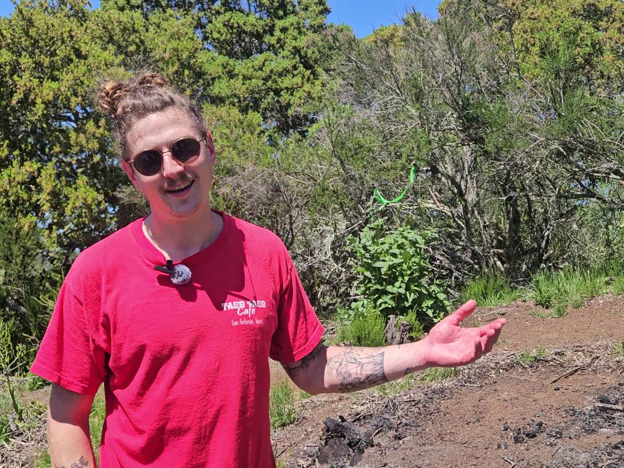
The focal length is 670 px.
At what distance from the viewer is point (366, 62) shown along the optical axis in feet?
33.8

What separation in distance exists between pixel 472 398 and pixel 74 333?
3389mm

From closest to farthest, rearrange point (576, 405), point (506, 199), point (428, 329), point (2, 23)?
point (576, 405) < point (428, 329) < point (506, 199) < point (2, 23)

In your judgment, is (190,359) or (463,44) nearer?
(190,359)

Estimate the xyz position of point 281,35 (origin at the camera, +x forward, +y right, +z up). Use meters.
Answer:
(22.43, -1.02, 6.67)

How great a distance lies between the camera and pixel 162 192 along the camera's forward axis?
67.6 inches

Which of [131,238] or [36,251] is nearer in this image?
[131,238]

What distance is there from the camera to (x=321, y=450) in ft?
13.1

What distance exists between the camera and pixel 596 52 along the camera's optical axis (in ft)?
41.0

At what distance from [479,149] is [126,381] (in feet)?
23.1

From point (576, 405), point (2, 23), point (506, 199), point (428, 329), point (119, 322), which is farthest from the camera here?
point (2, 23)

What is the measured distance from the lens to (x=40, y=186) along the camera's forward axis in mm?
12149

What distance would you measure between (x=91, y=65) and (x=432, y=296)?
31.5ft

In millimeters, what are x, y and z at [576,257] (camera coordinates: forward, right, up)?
(8725, 3392, -304)

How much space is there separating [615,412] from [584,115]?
3927 millimetres

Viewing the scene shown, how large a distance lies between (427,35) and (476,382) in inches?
222

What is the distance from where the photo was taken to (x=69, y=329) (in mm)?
1679

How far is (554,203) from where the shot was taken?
8.37 meters

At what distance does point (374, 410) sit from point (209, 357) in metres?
3.03

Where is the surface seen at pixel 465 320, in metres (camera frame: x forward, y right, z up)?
(6.61, 1.50, -0.85)

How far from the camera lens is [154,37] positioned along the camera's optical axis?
17.7m

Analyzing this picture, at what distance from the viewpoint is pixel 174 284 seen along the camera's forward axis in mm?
1703

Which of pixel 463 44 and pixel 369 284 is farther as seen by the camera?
pixel 463 44
